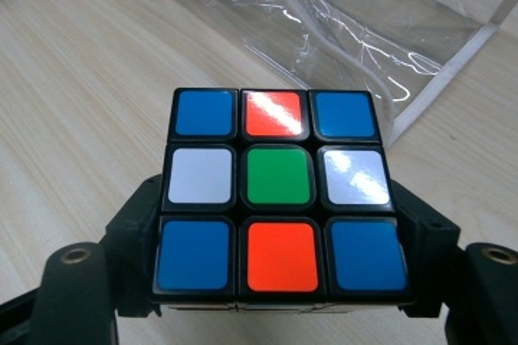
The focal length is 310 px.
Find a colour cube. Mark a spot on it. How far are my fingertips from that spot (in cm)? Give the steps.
Where the fingertips would meet: pixel (264, 190), depth ≈ 11.2 cm
Colour cube: pixel (279, 239), depth ≈ 7.1 cm
Forward = object depth - fingertip depth = 7.1 - 11.2 = -4.1 cm
Right of the fingertips ≈ 0.0 cm
Down from the fingertips ≈ 0.9 cm
Total distance = √(forward² + right² + down²) = √((-4.1)² + 0.0² + 0.9²) = 4.2 cm
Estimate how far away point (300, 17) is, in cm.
27.5
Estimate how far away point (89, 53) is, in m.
0.243
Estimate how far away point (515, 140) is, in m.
0.217
